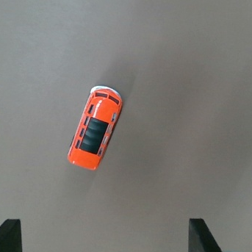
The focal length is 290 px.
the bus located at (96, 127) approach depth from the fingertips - 24 cm
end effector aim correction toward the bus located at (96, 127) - Left 3 cm, up 3 cm
